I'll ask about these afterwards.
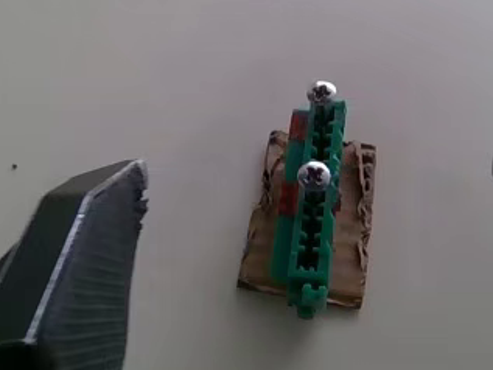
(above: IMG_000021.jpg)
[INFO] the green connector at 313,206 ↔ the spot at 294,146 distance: 0.7 inches
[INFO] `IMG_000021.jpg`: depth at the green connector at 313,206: 5.2 inches
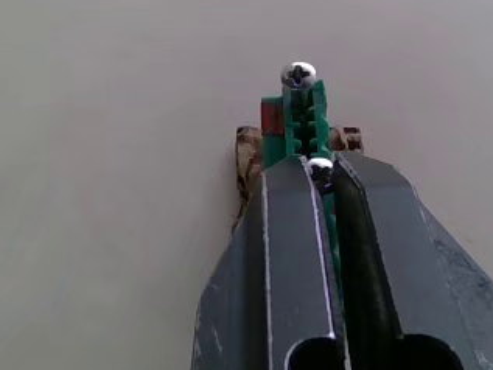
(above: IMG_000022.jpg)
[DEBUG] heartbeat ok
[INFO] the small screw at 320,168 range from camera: 3.8 inches
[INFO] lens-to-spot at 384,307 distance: 2.6 inches
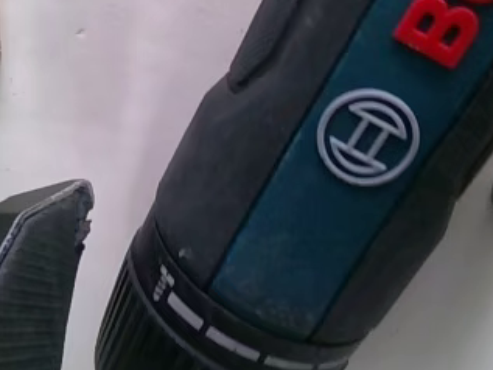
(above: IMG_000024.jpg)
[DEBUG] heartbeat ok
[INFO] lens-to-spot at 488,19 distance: 2.7 inches
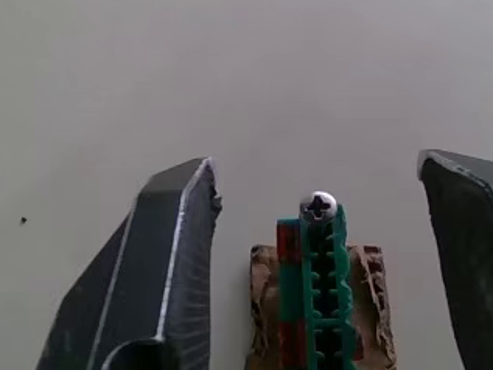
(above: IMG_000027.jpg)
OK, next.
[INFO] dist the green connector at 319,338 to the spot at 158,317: 1.9 inches
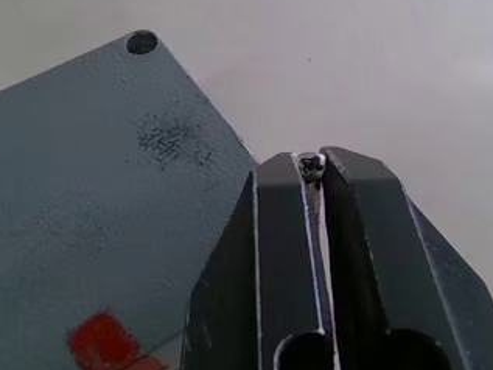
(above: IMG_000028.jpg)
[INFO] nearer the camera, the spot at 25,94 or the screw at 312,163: the screw at 312,163
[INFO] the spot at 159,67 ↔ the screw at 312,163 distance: 2.1 inches
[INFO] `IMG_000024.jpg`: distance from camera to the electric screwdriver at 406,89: 2.9 inches
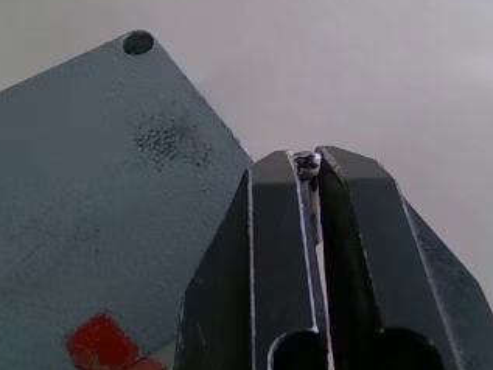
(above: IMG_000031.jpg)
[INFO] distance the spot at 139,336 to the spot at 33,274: 0.9 inches
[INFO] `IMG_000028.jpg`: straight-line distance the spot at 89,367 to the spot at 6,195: 1.6 inches
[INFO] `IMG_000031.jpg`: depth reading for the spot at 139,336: 4.1 inches
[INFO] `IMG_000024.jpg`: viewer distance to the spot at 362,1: 2.8 inches
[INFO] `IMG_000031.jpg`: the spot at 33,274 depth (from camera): 4.4 inches
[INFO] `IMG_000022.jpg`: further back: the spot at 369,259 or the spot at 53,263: the spot at 53,263
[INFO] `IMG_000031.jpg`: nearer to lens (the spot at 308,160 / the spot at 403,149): the spot at 308,160
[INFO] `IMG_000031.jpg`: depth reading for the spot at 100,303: 4.2 inches
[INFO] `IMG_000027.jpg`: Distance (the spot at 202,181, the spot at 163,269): 1.1 inches
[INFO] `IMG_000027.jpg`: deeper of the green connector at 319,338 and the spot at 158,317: the green connector at 319,338
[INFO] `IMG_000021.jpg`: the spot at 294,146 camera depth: 5.6 inches
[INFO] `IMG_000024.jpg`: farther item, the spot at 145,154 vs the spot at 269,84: the spot at 145,154
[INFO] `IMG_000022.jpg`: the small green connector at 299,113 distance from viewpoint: 4.2 inches
